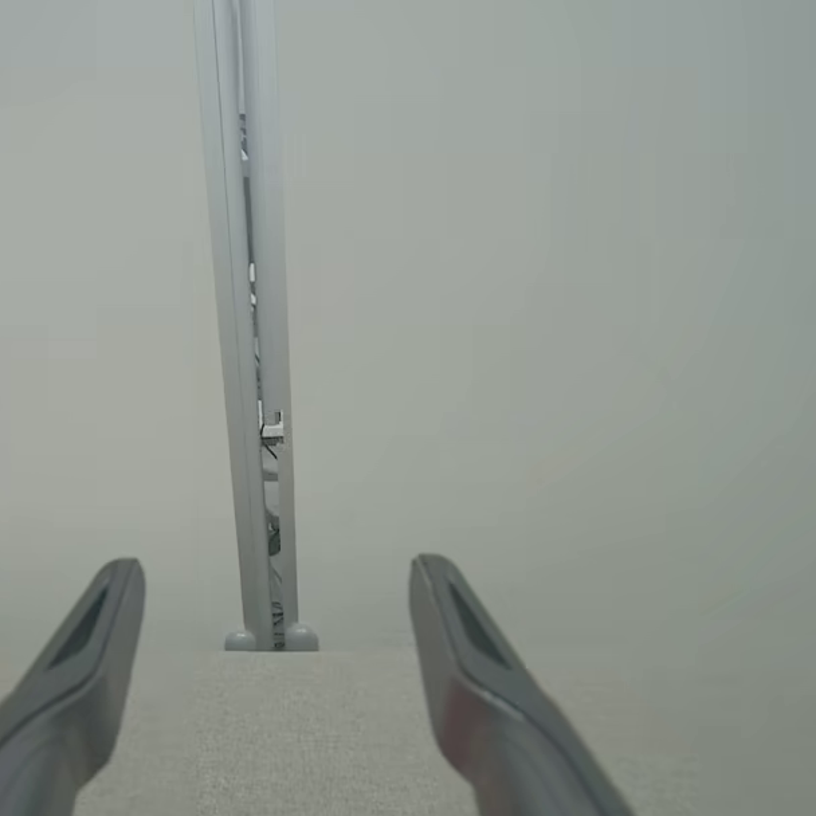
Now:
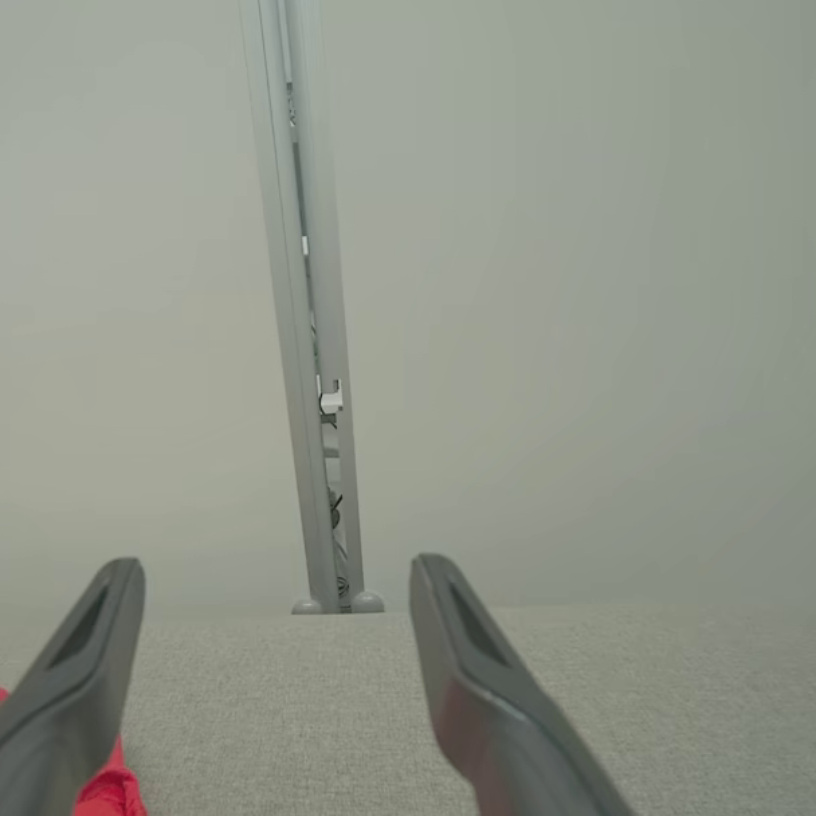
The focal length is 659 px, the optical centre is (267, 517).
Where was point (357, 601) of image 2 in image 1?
[291, 634]
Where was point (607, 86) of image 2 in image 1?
[548, 142]
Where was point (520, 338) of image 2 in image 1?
[457, 379]
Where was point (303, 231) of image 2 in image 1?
[250, 258]
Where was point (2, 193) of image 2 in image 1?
out of view
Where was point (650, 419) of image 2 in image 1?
[578, 464]
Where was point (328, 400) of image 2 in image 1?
[269, 430]
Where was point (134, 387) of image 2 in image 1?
[72, 405]
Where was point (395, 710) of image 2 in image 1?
[312, 759]
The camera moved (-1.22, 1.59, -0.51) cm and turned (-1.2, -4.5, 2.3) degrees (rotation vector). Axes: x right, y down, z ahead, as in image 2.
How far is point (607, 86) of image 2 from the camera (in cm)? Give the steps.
Match in image 1: (548, 142)
Lens distortion: too large to triangulate
Depth by eye ≈ 58.6 cm
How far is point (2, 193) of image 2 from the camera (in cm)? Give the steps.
Match in image 1: out of view, so can't triangulate
Depth by eye ≈ 69.8 cm
